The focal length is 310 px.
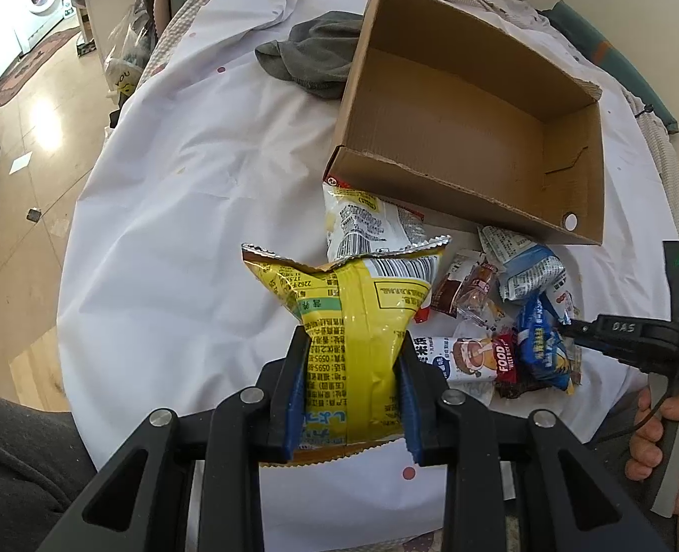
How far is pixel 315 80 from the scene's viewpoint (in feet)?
0.930

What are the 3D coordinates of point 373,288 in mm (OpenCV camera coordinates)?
(12, 4, 108)

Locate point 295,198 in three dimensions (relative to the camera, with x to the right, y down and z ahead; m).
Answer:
(-0.038, -0.066, 0.257)

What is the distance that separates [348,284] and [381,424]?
50 mm

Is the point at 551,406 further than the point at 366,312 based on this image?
Yes

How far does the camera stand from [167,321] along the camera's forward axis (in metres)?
0.203

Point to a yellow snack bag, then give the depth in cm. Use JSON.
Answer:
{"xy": [350, 320], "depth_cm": 10.0}

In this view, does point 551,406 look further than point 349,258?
Yes

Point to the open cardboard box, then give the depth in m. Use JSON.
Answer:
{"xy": [470, 125], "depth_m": 0.299}

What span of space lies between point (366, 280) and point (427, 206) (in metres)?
0.191

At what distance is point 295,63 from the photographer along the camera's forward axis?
0.905ft

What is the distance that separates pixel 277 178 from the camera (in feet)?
0.852

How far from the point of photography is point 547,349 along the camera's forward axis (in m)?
0.206

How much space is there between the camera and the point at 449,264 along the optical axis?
270 mm

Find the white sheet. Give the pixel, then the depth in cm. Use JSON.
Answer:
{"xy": [174, 190], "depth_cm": 23.4}

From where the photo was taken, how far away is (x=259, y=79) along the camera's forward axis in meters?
0.299

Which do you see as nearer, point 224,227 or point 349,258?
point 349,258

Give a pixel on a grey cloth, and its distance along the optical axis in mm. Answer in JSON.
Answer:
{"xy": [314, 55], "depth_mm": 297}

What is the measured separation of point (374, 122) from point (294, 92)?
0.333 ft

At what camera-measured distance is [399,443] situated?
0.664ft

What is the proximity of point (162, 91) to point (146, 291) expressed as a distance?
0.710ft
